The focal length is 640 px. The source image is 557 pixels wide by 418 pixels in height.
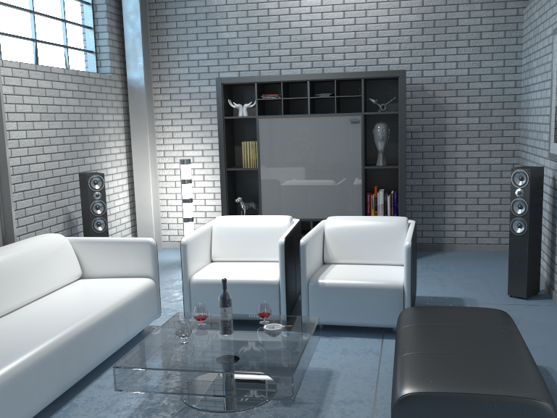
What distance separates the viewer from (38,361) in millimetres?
3155

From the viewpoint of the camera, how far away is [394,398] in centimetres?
273

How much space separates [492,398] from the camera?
2603 millimetres

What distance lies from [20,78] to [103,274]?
1911 millimetres

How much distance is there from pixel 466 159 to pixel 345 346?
11.3 ft

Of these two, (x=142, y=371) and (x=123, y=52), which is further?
(x=123, y=52)

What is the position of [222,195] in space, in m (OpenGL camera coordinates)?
(-0.59, 0.14, -6.83)

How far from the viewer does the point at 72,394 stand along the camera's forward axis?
3548mm

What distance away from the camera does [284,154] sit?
6648 mm

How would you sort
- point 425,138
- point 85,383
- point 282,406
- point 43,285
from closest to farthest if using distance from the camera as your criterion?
point 282,406 < point 85,383 < point 43,285 < point 425,138

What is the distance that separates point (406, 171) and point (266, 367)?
4.36m

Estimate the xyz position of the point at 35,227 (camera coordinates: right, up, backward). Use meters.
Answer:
(-2.10, -0.16, -5.58)

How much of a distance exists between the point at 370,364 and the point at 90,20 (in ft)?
16.3

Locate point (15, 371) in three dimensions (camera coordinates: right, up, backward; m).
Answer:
(-1.22, -0.76, -2.98)

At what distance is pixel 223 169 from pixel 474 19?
3018 mm

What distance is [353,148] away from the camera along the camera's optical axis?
649 centimetres

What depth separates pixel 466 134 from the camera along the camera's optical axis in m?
6.82

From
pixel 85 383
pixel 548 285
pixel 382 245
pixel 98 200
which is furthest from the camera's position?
pixel 98 200

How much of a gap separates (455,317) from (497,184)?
3629mm

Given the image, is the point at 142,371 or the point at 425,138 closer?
the point at 142,371

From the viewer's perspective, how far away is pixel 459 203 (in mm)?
6931

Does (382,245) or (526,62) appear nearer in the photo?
(382,245)

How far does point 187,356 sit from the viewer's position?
3244 millimetres
